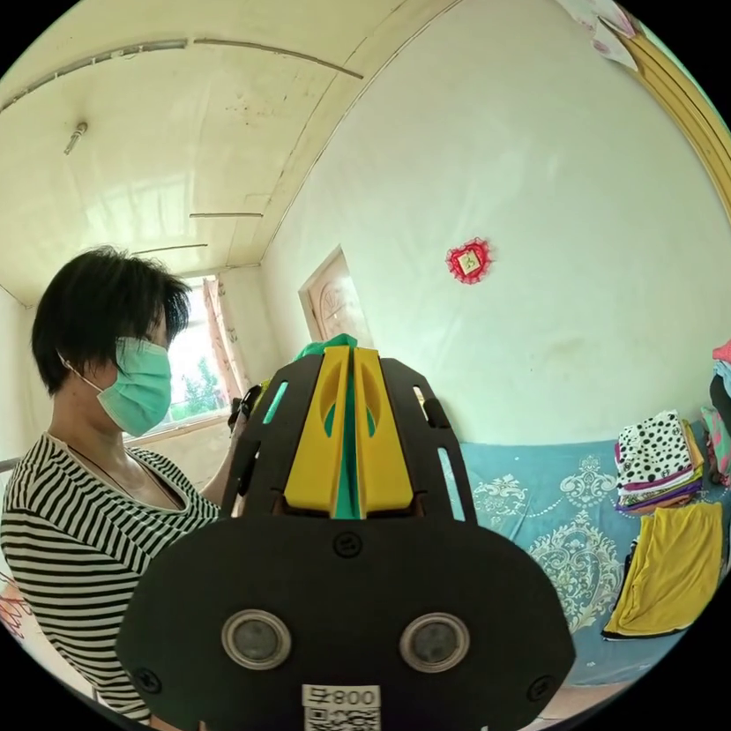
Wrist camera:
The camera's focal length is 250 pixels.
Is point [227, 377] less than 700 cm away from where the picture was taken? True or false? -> true
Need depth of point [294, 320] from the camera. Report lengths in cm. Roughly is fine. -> Around 401 cm.
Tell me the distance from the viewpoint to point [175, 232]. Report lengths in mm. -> It's roughly 2679 mm from the lens.
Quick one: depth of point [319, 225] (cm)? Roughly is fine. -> I'd say 279 cm.
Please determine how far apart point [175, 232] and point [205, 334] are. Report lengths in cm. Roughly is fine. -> My estimate is 198 cm.
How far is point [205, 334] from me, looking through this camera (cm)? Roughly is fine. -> Approximately 404 cm.
